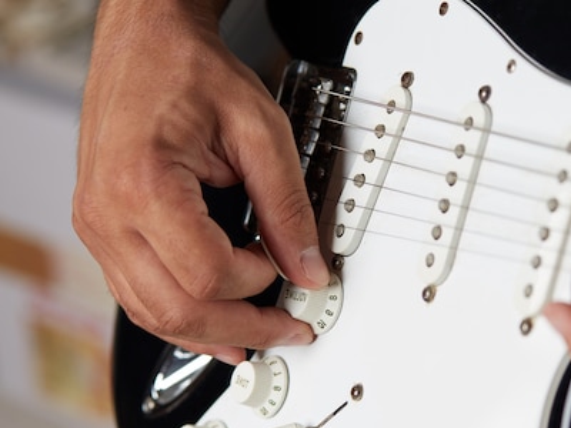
depth reading for the guitar bridge: 676 mm
distance the single-coil pickup seen at (554, 220) to the guitar bridge seen at (313, 123): 148 mm
